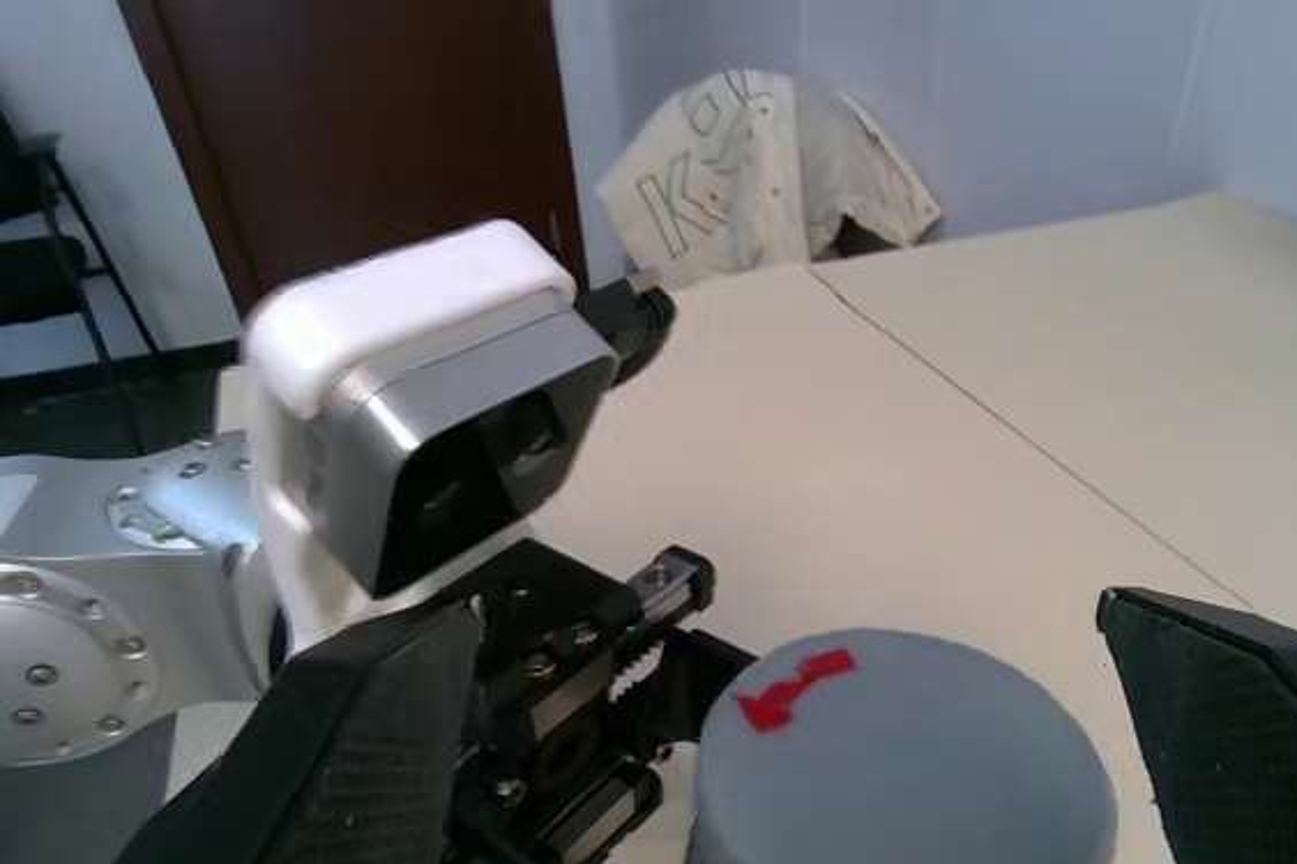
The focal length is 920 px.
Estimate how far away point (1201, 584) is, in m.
0.36
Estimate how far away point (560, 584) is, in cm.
17.2
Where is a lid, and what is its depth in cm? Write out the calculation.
Pixel: (901, 807)
Endpoints: (697, 796), (1114, 840)
Size in the image = √((1114 - 697)² + (840 - 796)²) = 419 px
Real size ≈ 4.7 cm
Distance = focal length × real size / size in the image = 920 × 4.7 / 419 = 10.3 cm
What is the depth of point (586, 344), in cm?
12.8
